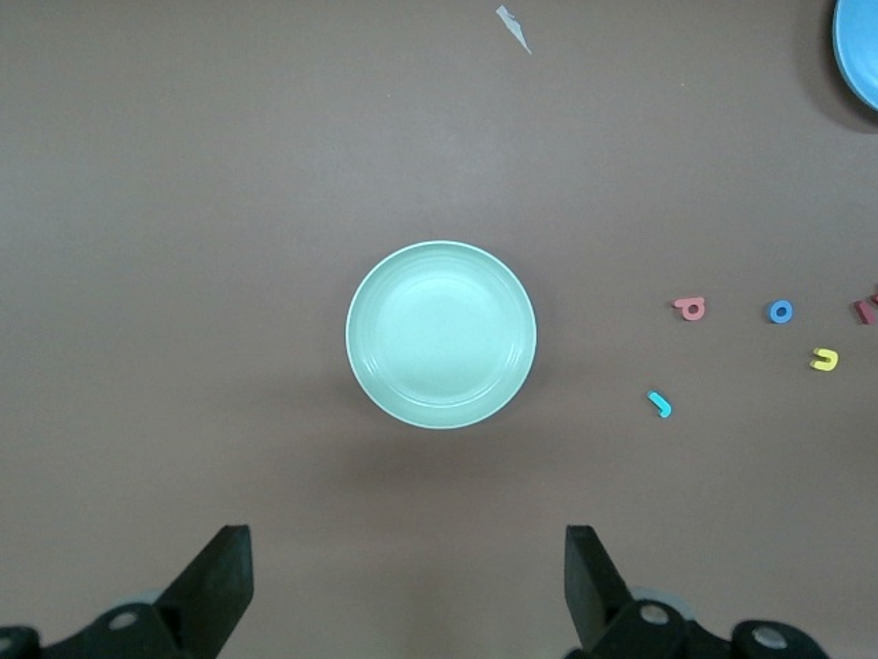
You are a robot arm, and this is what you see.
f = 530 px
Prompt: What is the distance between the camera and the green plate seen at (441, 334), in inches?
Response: ~22.6 in

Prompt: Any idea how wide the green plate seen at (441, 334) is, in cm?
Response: ~19.8 cm

